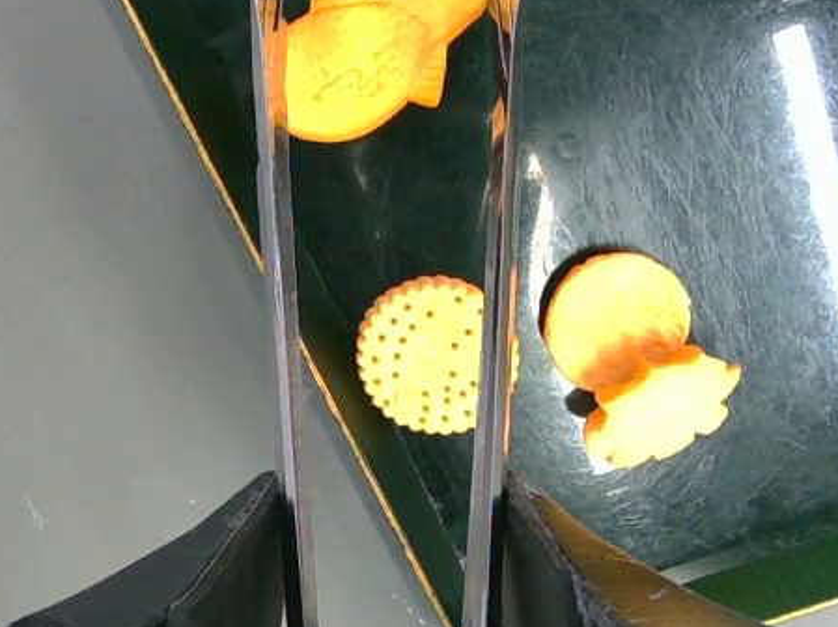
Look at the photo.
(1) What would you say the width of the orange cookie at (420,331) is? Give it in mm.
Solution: 36 mm.
